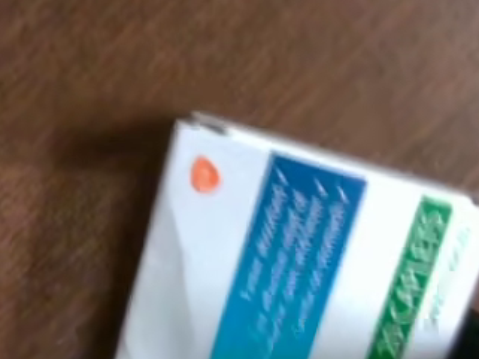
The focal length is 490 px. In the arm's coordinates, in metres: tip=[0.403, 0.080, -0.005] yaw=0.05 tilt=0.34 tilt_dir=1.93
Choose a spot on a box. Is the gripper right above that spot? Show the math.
Box: at (321, 261)
Where the gripper would land: (196, 330)
Offset right in the picture ≈ 0.021 m
Offset up in the picture ≈ 0.021 m
Picture right, in the arm's axes = (cos(yaw), sin(yaw)) = (cos(0.05), sin(0.05)) = (0.999, 0.050)
Picture up, in the arm's axes = (-sin(yaw), cos(yaw)) = (-0.050, 0.999)
Move = offset right × picture right + offset up × picture up = 0.021 × (0.999, 0.050) + 0.021 × (-0.050, 0.999) = (0.020, 0.022) m
New position = tip + move = (0.403, 0.080) + (0.020, 0.022) = (0.423, 0.102) m
Distance to move = √(0.020² + 0.022²) = 0.030 m
Lined up (within 0.02 m)? 0.030 ≥ 0.02, so no
